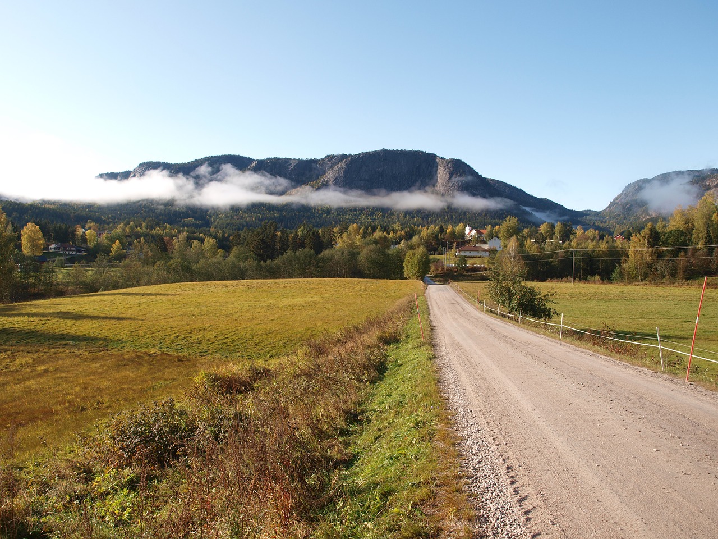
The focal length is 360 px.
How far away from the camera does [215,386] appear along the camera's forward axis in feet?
52.8

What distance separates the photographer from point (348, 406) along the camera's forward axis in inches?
421

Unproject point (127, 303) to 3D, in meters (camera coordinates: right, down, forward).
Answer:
(-32.82, 4.80, 51.09)

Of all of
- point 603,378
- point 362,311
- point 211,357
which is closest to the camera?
point 603,378

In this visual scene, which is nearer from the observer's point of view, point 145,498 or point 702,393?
point 145,498

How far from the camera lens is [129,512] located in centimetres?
705

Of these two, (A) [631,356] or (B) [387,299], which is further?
(B) [387,299]

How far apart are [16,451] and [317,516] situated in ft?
39.5

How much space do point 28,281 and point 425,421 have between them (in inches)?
3674

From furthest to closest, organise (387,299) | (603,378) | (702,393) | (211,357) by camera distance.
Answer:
(387,299), (211,357), (603,378), (702,393)

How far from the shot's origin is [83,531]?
598 centimetres

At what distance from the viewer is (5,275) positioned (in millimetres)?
61000

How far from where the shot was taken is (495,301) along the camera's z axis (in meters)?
35.6

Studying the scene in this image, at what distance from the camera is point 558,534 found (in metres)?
4.40

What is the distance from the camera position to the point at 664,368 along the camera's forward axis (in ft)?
42.0

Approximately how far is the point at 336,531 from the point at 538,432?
15.8 feet

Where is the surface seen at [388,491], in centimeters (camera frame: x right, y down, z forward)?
(48, 358, 583)

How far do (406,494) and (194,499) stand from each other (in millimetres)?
3643

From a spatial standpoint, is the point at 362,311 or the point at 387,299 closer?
the point at 362,311

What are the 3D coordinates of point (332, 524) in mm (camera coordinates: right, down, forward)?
(-382, 3660, 5184)

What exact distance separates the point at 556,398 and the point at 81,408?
19276 mm

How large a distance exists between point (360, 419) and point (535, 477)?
5.16 metres

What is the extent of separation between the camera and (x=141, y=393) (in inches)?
722
